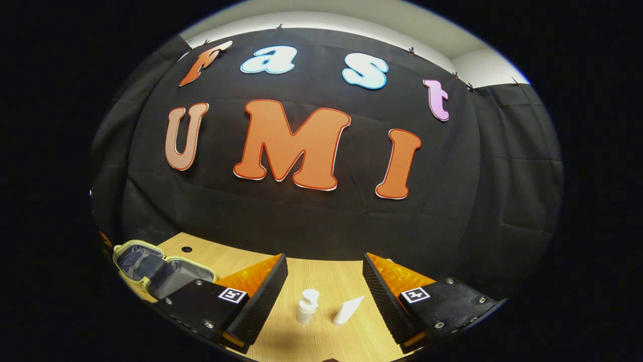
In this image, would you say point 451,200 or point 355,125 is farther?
point 451,200

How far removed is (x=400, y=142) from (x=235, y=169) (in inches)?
25.17

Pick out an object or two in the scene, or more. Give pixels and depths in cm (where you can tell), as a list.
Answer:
- wooden table (351,281): 52.5 cm
- small suitcase (150,269)
- white pump bottle (306,305): 25.6 cm
- white tube (347,310)

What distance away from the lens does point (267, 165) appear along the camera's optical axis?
0.518 m

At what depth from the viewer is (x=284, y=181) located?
539 mm

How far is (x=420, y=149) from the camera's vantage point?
594 mm

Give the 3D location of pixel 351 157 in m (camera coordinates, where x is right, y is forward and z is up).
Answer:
(0.101, 0.553, 0.112)

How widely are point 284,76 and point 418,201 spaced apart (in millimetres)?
827

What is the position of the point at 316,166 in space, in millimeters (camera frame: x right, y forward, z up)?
(-23, 539, 75)

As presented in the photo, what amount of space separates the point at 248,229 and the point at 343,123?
1.922 ft

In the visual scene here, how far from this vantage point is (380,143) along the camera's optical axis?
1.837 ft

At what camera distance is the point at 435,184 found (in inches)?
25.26

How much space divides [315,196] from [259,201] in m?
0.205

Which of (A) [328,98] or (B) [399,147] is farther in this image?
(B) [399,147]

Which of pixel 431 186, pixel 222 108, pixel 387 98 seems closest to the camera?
pixel 222 108

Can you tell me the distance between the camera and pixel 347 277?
55.4 cm

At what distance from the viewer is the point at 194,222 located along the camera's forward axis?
1.737 feet

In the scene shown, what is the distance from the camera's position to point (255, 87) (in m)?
0.457
